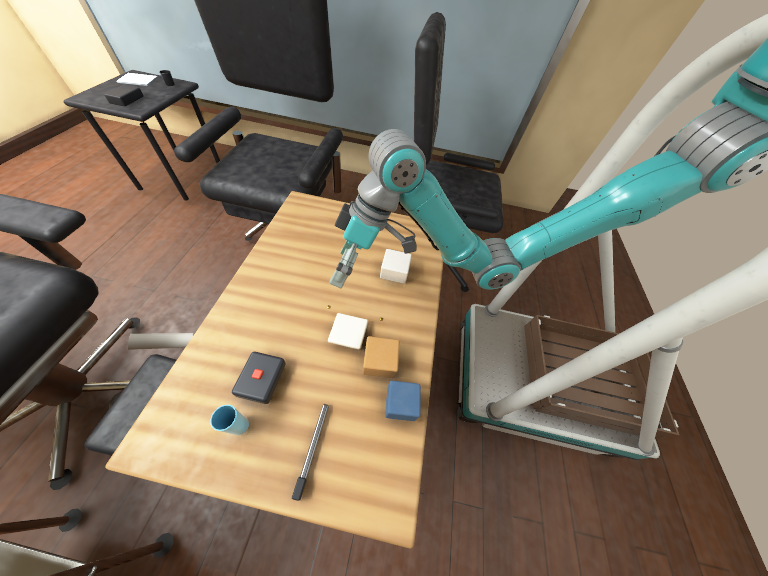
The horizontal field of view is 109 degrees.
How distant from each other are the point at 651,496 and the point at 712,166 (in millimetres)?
1561

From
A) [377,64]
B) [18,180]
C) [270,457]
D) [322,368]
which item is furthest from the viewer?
[18,180]

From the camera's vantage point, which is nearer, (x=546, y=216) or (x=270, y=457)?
(x=270, y=457)

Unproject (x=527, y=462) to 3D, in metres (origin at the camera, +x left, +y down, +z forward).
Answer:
(-0.677, 0.823, 1.302)

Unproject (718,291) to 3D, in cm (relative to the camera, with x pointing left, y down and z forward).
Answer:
(-53.9, 0.6, 44.5)

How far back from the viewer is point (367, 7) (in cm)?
158.5

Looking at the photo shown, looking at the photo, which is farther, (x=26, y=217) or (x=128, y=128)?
(x=128, y=128)

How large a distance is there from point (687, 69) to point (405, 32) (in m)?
1.569

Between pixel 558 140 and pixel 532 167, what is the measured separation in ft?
0.768

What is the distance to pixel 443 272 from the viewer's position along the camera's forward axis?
1929mm

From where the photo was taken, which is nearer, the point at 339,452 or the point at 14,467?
the point at 339,452

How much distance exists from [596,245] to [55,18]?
14.637 ft

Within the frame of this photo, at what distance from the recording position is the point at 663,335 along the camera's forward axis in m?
0.529

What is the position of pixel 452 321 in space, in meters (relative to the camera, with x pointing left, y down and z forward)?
(-0.424, 0.207, 1.707)

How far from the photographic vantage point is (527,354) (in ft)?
4.455

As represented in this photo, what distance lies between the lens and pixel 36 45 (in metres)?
2.181

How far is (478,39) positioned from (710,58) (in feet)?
4.724

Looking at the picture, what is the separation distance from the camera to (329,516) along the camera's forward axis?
510 millimetres

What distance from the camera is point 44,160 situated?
2.183 metres

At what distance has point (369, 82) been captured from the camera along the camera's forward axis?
187.6 cm

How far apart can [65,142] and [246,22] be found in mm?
2355

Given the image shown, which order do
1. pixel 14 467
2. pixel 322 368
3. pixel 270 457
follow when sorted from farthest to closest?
pixel 14 467, pixel 322 368, pixel 270 457

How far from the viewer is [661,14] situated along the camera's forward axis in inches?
56.56
